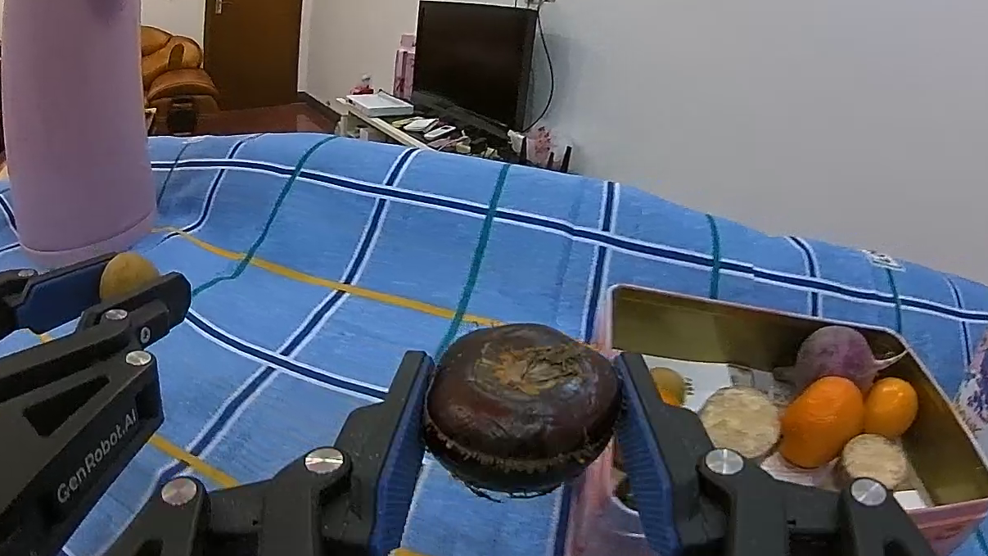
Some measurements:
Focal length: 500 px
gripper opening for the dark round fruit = 3.9 centimeters
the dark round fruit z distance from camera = 9.2 centimeters
